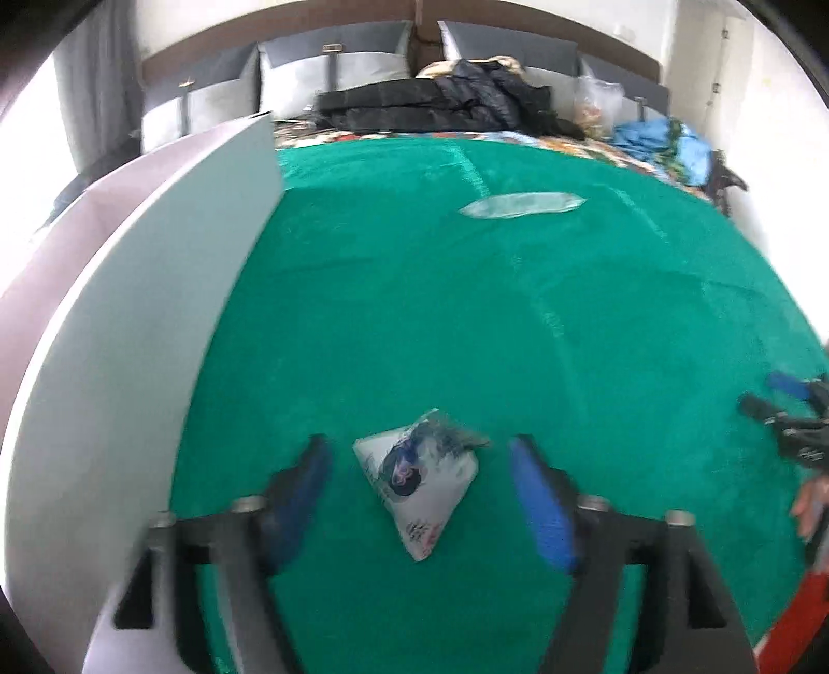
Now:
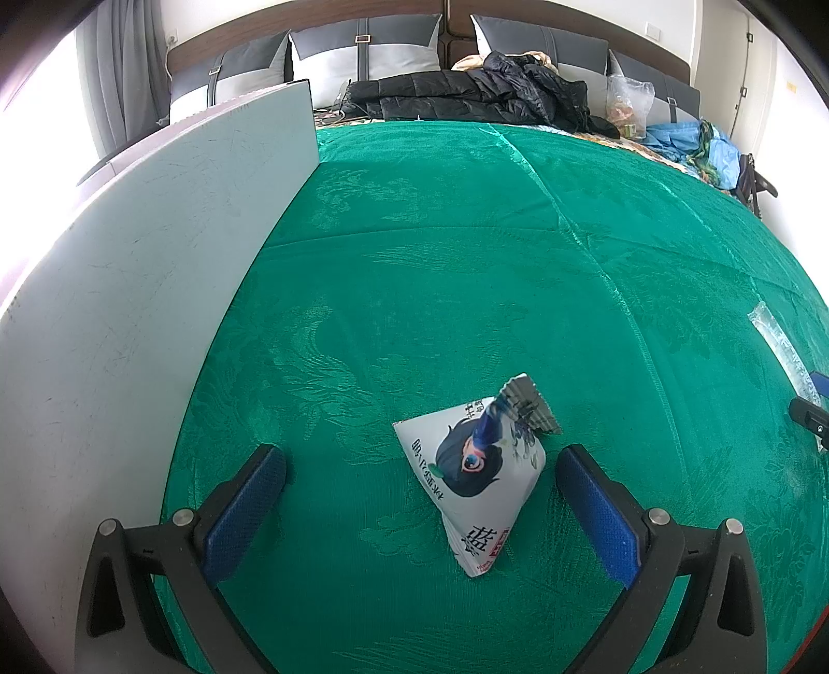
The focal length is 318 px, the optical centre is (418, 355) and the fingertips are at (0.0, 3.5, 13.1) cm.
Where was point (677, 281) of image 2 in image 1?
[619, 295]
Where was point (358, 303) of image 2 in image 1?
[319, 336]
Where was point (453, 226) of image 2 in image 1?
[403, 257]
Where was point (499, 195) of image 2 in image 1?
[450, 219]
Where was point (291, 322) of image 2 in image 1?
[264, 356]
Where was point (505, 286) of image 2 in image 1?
[448, 313]
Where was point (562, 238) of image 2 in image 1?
[507, 261]
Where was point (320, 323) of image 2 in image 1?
[288, 355]
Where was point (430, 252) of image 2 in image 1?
[382, 283]
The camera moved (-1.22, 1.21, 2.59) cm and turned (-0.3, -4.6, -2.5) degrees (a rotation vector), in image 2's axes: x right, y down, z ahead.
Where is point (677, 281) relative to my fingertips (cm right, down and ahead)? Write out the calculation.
In image 1: (619, 295)
Lens distortion: too large to triangulate
Depth by eye ≈ 17.0 cm
Right of the camera ≈ 19.0 cm
Down from the camera ≈ -5.4 cm
From the fingertips = (right, down, depth) − fingertips = (19.0, -5.4, 17.0) − (0.0, 3.5, 13.1) = (19.0, -8.9, 3.9) cm
Between the fingers? no
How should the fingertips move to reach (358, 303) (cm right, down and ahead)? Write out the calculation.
In image 1: (319, 336)
Lens distortion: small
Without the rotation = (319, 336) rotated by (0.3, 4.6, 2.5) degrees = (347, 331)
Disparity in y = 331 − 303 = 28 px
Pixels from centre = 331 − 355 = -24 px
Depth = (focal length × move down − pixels from centre × move ahead) ÷ disparity = (318 × 1.21 − (-24) × 2.59) ÷ 28 = (384.78 − (-62.16)) ÷ 28 = 446.94 ÷ 28 = 16.0 cm
Right of the camera = (x − centre x) × depth ÷ focal length = (358 − 418) × 16.0 ÷ 318 = -3.0 cm
Down from the camera = (y − centre y) × depth ÷ focal length = (303 − 355) × 16.0 ÷ 318 = -2.6 cm
From the fingertips = (right, down, depth) − fingertips = (-3.0, -2.6, 16.0) − (0.0, 3.5, 13.1) = (-3.0, -6.1, 2.9) cm
Between the fingers? no
